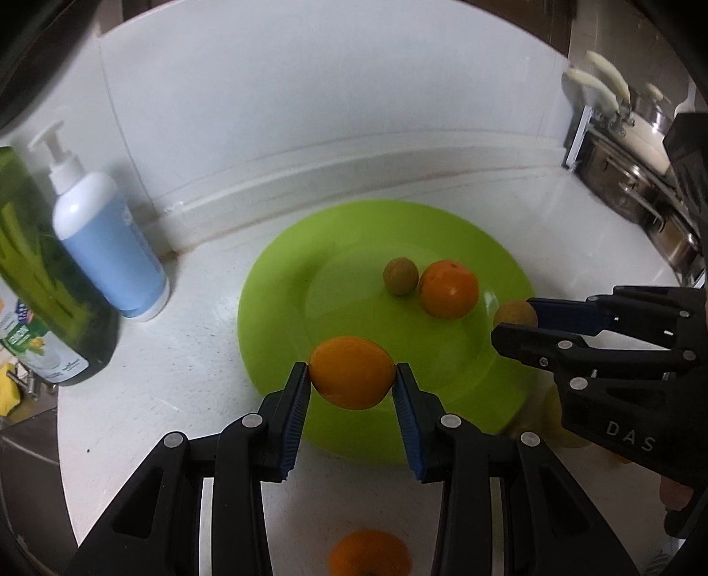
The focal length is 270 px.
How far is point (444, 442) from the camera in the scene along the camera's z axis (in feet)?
0.227

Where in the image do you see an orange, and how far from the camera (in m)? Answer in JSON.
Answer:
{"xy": [352, 371], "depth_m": 0.103}

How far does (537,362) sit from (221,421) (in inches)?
7.16

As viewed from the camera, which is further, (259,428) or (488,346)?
(488,346)

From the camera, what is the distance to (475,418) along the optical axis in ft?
0.441

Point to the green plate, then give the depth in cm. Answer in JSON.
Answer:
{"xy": [275, 319], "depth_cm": 17.7}

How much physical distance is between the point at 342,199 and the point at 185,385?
23.9 centimetres

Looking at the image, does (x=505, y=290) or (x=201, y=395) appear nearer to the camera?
(x=201, y=395)

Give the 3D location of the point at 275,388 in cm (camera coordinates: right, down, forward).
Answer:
(-4.3, 5.0, 14.6)

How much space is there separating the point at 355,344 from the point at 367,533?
10.5 centimetres

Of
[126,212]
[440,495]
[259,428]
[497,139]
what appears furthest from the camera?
[497,139]

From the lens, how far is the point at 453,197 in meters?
0.290

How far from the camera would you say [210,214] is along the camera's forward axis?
234mm

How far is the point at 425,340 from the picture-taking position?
0.584 ft

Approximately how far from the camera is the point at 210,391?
0.161m

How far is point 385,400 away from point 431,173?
0.285 meters

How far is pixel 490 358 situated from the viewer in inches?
6.37

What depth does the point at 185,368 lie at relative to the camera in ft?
0.559

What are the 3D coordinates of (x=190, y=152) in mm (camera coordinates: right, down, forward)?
(-146, -135, 188)
